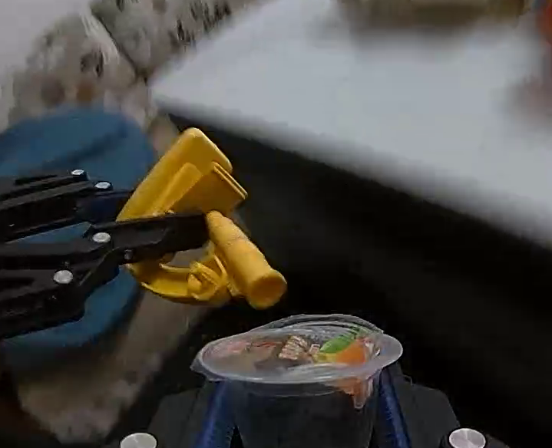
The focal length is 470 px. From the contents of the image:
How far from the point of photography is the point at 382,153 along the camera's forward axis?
0.21 metres

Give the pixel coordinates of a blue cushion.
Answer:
[54,161]

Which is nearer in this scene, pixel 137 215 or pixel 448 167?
pixel 448 167

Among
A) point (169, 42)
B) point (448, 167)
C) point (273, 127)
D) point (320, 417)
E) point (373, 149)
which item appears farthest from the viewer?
point (169, 42)

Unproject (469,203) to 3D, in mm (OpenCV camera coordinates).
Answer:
(72, -8, 165)

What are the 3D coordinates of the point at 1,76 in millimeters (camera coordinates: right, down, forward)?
(-816, -440, 1178)

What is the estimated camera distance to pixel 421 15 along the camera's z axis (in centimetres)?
28.8

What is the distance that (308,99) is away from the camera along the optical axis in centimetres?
28.3

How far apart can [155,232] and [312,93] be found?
13.9 cm

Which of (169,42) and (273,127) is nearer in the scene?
(273,127)

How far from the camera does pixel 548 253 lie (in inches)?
5.40

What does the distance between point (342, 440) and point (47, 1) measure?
1.60 m

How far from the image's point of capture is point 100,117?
1.09m

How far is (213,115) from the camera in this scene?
0.33 metres

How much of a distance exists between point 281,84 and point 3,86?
4.000 ft

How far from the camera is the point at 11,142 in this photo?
1.03 meters

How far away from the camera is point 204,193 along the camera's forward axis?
0.22m

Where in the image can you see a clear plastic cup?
(304, 422)

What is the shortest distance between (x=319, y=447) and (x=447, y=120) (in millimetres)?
161
